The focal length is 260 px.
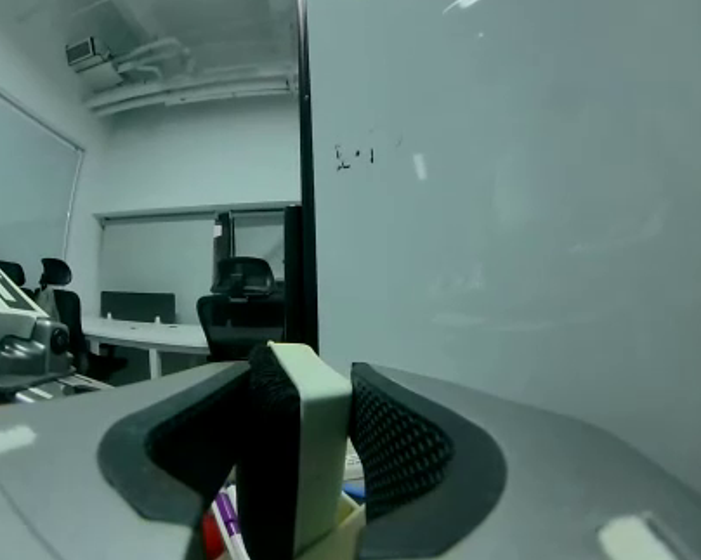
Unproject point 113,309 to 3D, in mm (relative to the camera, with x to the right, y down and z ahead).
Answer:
(-2083, 342, 1789)

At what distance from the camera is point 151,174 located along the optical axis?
1.966 metres

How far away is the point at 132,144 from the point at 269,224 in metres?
1.773

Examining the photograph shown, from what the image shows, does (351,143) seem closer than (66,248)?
Yes

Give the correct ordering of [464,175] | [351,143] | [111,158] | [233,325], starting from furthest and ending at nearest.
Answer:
[111,158] → [233,325] → [351,143] → [464,175]

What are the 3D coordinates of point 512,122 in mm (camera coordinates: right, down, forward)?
(73, -64, 95)

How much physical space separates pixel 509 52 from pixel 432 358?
151mm

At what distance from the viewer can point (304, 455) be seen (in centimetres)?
9.5

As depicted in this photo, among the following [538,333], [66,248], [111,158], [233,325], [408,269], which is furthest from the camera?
[111,158]

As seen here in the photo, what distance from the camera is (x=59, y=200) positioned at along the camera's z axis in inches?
57.05

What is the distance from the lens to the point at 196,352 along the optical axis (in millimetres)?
1375

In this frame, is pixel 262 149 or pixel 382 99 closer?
pixel 382 99

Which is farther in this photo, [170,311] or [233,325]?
[170,311]

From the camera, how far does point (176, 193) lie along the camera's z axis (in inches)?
79.41

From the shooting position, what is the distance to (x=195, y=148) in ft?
6.617

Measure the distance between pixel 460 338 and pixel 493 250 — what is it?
0.043m

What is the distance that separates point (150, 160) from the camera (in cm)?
195.5

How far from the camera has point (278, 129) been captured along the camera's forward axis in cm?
211.2

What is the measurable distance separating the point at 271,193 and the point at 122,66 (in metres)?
2.031

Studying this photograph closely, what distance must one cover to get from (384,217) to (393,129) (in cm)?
5.7

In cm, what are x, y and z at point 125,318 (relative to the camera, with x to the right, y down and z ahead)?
(-193.7, 40.6, 180.8)

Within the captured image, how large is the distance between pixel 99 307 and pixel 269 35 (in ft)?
10.707

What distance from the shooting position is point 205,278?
83.08 inches
